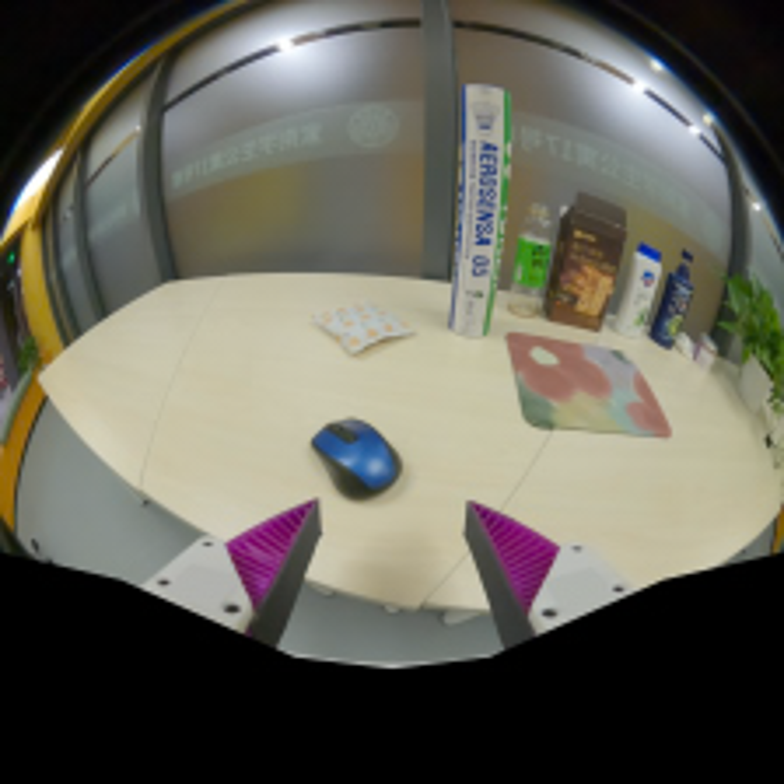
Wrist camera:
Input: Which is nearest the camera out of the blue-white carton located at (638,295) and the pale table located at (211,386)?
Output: That's the pale table.
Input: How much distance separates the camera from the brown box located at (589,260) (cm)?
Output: Approximately 41.0 centimeters.
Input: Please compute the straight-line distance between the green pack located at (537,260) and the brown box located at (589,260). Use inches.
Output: roughly 4.0 inches
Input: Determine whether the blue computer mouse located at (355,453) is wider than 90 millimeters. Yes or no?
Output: No.
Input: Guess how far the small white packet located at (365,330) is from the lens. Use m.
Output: I'd say 0.419 meters.
